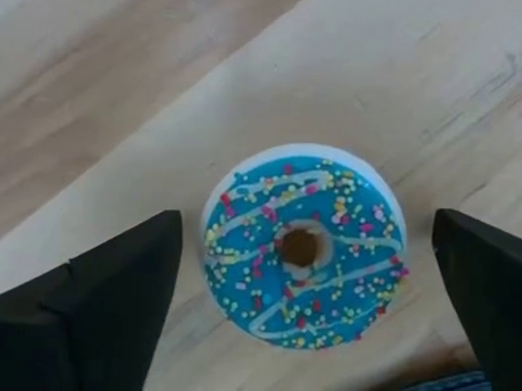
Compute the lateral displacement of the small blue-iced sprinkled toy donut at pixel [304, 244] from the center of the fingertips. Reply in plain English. Should be 0.1 in left.
